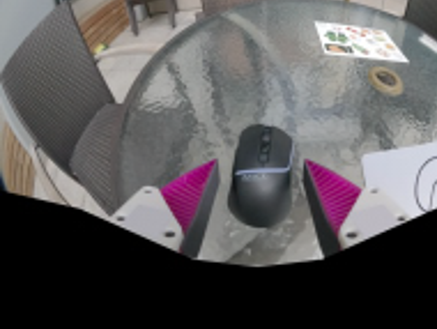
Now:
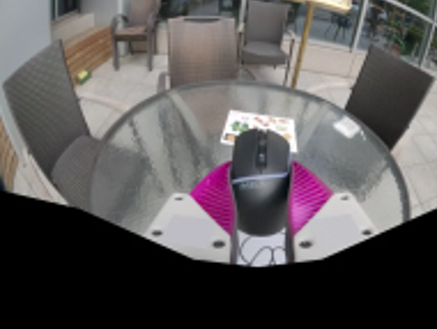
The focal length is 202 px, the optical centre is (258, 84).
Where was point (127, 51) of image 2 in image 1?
[145, 15]
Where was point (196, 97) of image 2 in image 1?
[263, 13]
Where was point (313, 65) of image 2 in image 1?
hidden
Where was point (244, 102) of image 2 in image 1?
[324, 14]
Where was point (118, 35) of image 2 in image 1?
out of view
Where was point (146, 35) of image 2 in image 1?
out of view
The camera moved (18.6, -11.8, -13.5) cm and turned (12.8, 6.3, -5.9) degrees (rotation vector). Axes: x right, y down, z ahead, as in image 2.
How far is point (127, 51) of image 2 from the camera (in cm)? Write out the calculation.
Match in image 1: (145, 15)
Lens distortion: too large to triangulate
Estimated depth ≈ 274.5 cm
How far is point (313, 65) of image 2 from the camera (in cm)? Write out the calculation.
Match in image 1: hidden, so can't triangulate
Estimated depth ≈ 294.8 cm
